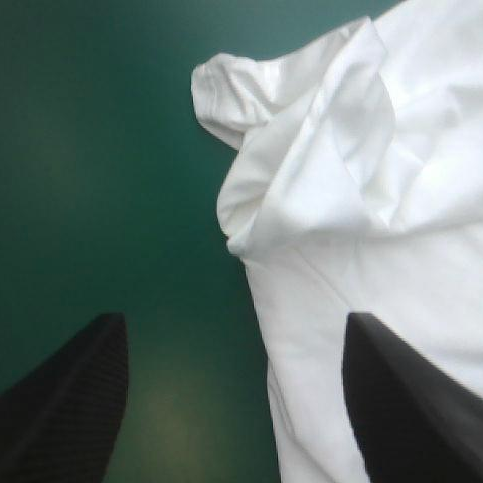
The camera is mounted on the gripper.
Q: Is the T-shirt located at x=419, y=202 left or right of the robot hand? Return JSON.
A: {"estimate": "right"}
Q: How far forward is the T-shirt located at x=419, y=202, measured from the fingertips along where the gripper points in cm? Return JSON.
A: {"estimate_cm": 19.1}
